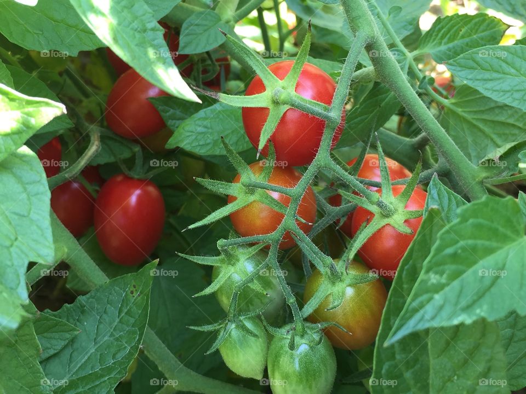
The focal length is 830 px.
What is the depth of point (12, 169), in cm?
22.4
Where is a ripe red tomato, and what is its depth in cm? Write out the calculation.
Position in the image: (293, 121)
Opposite edges: (280, 160), (308, 63)
Size in the image = sqrt((308 - 280)**2 + (160 - 63)**2) = 101 px
True size ~ 3.0 cm
Depth = focal length * true size / size in the image = 830 * 3.0 / 101 = 24.7 cm
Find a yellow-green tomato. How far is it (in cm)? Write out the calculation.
Position in the image: (350, 310)
Opposite edges: (317, 270), (374, 339)
Size in the image = sqrt((374 - 317)**2 + (339 - 270)**2) = 89 px
True size ~ 2.8 cm
Depth = focal length * true size / size in the image = 830 * 2.8 / 89 = 26.1 cm
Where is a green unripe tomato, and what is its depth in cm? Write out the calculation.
Position in the image: (247, 291)
Opposite edges: (212, 271), (284, 302)
Size in the image = sqrt((284 - 212)**2 + (302 - 271)**2) = 78 px
True size ~ 2.5 cm
Depth = focal length * true size / size in the image = 830 * 2.5 / 78 = 26.6 cm
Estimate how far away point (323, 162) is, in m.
0.238
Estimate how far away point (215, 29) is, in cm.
29.0
